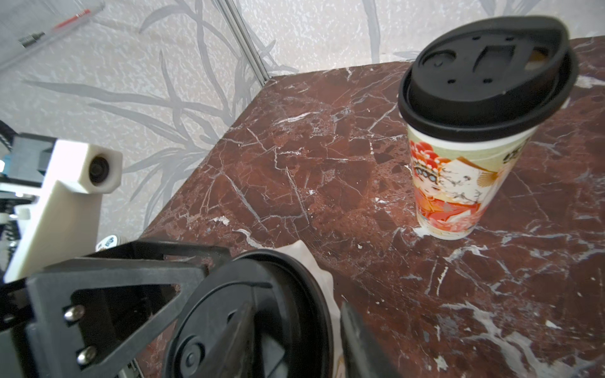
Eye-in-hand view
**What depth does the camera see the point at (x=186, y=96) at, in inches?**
23.4 inches.

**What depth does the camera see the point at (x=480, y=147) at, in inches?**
5.2 inches.

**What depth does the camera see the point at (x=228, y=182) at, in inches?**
19.2 inches.

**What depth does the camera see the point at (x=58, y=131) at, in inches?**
16.7 inches.

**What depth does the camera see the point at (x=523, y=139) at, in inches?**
5.1 inches.

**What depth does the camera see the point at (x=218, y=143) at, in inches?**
24.0 inches.

